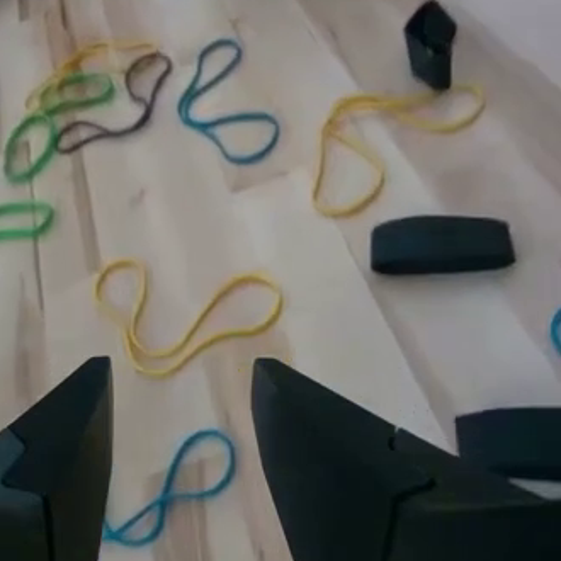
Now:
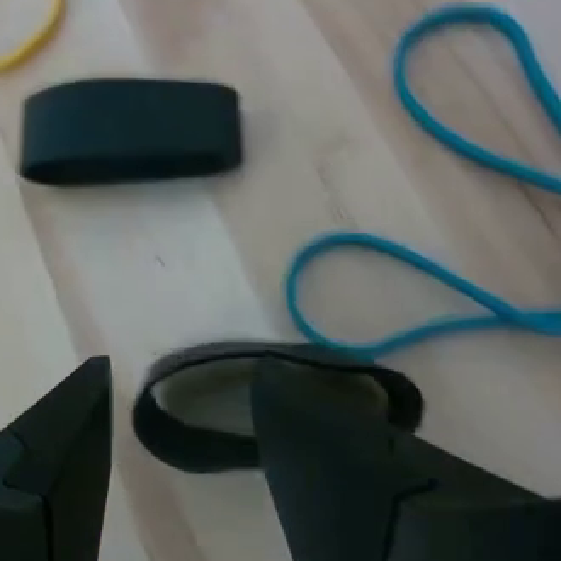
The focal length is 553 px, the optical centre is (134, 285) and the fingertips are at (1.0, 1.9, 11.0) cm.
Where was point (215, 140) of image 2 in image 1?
[497, 249]
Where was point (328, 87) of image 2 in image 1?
out of view
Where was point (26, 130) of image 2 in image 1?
[373, 244]
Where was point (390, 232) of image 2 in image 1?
out of view
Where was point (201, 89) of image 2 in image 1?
[484, 221]
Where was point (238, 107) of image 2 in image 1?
[509, 231]
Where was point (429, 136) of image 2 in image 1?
out of view
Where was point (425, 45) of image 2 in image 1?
out of view
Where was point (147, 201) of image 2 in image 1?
[451, 283]
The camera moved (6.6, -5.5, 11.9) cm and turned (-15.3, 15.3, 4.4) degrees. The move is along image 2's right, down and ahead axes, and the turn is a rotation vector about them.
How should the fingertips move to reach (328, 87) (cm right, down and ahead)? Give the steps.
In image 1: out of view, so can't triangulate
Depth ≈ 13.9 cm
Right of the camera = (x - centre x) * depth / focal length = (328 - 134) * 13.9 / 553 = 4.9 cm
Down from the camera = (y - centre y) * depth / focal length = (87 - 285) * 13.9 / 553 = -5.0 cm
Offset = (right, down, depth) - fingertips = (4.9, -5.0, 13.9) - (1.0, 1.9, 11.0) = (3.9, -6.9, 2.9) cm
Between the fingers? no
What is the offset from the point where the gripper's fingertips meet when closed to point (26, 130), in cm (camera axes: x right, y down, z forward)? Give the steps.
In image 1: (373, 244)
Lens distortion: small
With the camera's turn undone = (373, 244) rotated by (15.3, -15.3, -4.4) degrees = (211, 84)
Parallax in x = 211 - 26 = 185 px
Pixels from centre = 211 - 134 = 77 px
Depth = (focal length * move right - pixels from centre * move ahead) / parallax = (553 * 6.6 - 77 * 11.9) / 185 = (3649.8 - 916.3) / 185 = 2733.5 / 185 = 14.8 cm
Right of the camera = (x - centre x) * depth / focal length = (26 - 134) * 14.8 / 553 = -2.9 cm
Down from the camera = (y - centre y) * depth / focal length = (130 - 285) * 14.8 / 553 = -4.1 cm
Offset = (right, down, depth) - fingertips = (-2.9, -4.1, 14.8) - (1.0, 1.9, 11.0) = (-3.9, -6.0, 3.8) cm
Between the fingers? no
